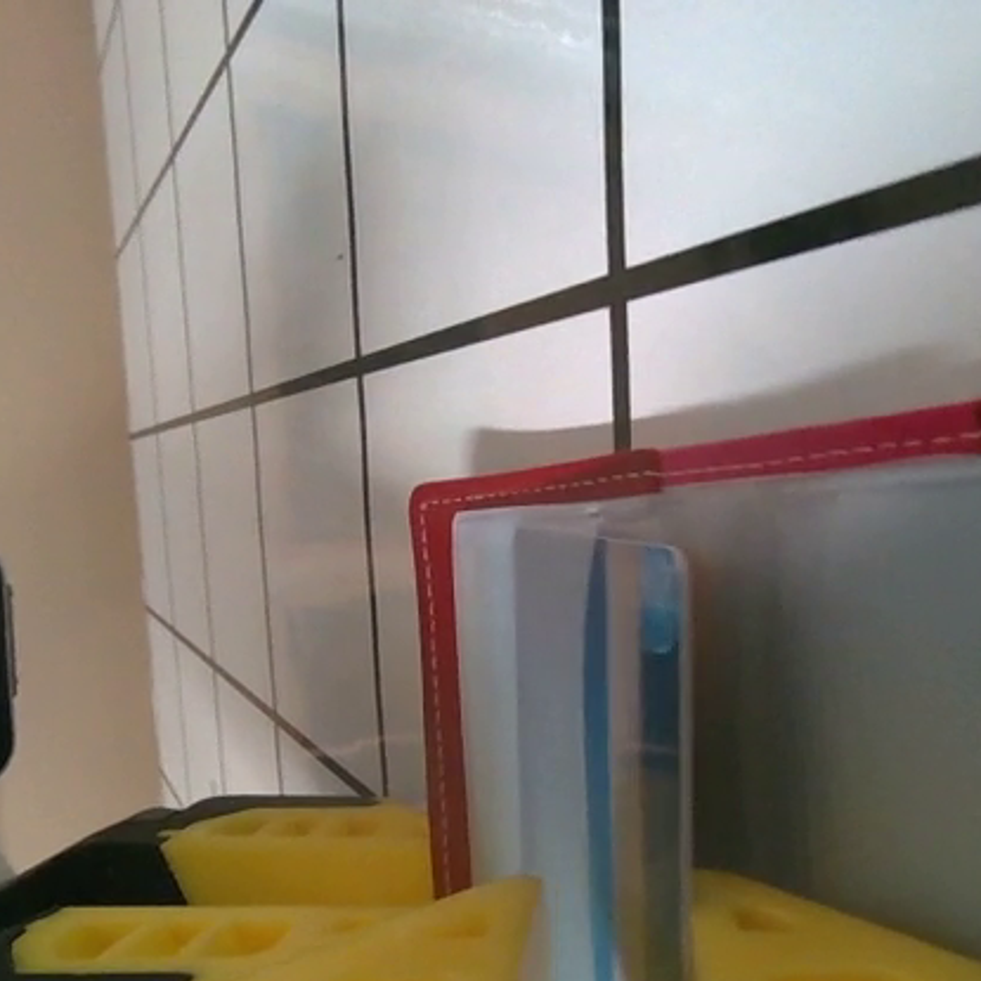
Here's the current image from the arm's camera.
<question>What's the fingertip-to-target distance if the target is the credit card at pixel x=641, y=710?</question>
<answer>0.8 inches.</answer>
